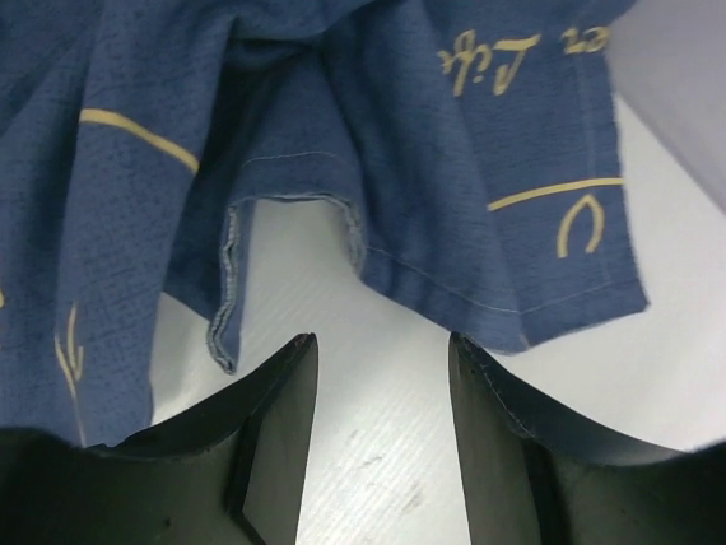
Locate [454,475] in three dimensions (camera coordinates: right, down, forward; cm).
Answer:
(5.3, 11.7, 28.3)

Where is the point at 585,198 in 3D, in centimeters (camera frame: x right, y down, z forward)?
(12.2, -4.1, 26.8)

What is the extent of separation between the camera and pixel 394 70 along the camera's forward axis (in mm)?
203

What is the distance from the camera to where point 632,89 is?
0.272 m

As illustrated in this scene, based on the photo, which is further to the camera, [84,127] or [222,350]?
[222,350]

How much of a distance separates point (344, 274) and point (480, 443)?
0.547ft

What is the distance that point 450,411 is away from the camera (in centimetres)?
27.8

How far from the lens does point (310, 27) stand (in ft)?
0.649

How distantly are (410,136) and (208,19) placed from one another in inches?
3.50

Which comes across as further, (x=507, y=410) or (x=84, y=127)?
(x=84, y=127)

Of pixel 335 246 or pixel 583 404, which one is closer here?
pixel 335 246

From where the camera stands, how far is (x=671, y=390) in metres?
0.301

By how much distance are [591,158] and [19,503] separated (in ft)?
0.932

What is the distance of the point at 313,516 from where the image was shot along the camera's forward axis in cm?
27.2

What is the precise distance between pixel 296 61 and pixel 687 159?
0.230 metres

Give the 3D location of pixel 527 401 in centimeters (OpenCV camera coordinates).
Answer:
(3.1, 2.4, 9.1)

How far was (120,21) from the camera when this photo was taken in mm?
153

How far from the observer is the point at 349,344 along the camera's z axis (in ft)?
0.867

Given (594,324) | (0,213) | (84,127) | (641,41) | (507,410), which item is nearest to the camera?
(507,410)

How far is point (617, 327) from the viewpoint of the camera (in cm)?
29.0

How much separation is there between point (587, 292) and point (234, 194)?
20.4cm

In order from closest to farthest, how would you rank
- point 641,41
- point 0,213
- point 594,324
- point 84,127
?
1. point 84,127
2. point 0,213
3. point 641,41
4. point 594,324

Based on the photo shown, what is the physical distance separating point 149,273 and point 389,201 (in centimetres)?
11.4
